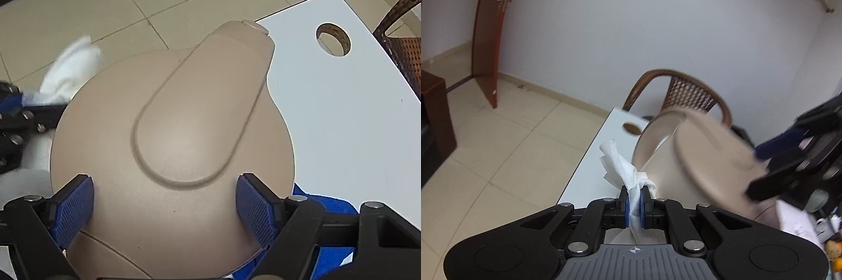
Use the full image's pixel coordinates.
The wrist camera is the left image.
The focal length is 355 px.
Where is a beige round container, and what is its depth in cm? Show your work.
Pixel: (187, 125)
Edge pixels: (51, 179), (289, 138)
Size in the image = √((289 − 51)² + (179 − 138)²) = 242 px
True size ≈ 13.6 cm
Distance from the camera = focal length × true size / size in the image = 355 × 13.6 / 242 = 20.0 cm
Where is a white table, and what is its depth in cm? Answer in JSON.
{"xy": [357, 116], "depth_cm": 45.5}
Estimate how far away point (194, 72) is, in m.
0.201
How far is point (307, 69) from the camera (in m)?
0.482
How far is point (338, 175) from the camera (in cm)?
41.9
